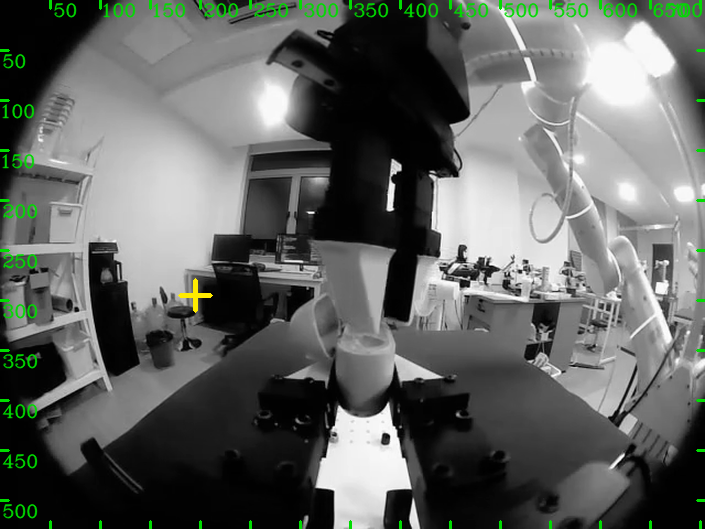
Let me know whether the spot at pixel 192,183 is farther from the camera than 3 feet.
yes
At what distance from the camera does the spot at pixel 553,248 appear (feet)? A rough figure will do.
8 feet
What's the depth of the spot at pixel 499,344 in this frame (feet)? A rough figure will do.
2 feet
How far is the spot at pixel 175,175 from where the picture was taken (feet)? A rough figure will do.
6 feet
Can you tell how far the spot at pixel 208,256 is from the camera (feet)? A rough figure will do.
8 feet
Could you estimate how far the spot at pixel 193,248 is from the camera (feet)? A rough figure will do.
7 feet
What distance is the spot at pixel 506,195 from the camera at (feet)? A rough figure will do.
8 feet
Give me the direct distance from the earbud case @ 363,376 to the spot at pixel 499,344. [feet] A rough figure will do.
2 feet
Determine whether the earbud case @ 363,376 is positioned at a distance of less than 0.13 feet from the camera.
no
